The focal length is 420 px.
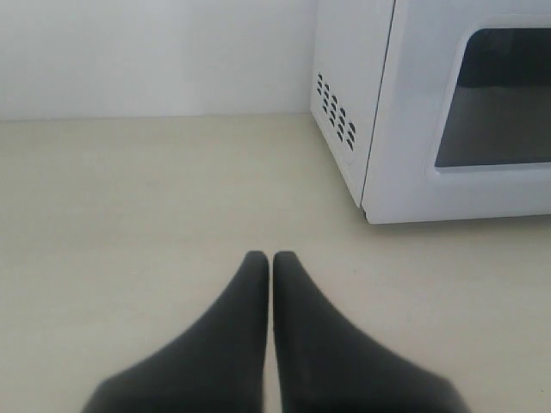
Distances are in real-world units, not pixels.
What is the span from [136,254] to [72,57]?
1.147ft

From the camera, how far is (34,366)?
0.303m

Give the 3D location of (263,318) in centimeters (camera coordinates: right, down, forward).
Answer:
(-0.2, 2.6, 8.3)

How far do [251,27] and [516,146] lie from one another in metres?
0.379

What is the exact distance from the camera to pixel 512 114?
37.5cm

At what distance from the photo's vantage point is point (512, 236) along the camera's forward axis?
0.432 meters

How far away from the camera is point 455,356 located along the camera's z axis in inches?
12.35

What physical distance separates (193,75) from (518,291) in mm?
495

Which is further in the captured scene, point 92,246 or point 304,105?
point 304,105

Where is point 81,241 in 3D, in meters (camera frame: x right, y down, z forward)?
(-0.189, 0.053, 0.418)

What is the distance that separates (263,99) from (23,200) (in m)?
0.358

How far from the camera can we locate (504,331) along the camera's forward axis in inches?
13.10

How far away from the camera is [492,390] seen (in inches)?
11.49

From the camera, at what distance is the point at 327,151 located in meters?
0.583

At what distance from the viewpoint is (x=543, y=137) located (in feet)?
1.292

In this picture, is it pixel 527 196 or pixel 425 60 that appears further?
pixel 527 196

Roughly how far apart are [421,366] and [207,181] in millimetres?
308

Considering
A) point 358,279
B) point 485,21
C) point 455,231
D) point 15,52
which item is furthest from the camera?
point 15,52

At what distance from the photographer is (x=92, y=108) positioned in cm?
64.6

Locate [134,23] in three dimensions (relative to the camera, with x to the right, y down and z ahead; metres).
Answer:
(-0.190, -0.223, 0.582)

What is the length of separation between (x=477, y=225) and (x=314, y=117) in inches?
12.27

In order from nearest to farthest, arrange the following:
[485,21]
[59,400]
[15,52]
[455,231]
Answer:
[59,400] → [485,21] → [455,231] → [15,52]
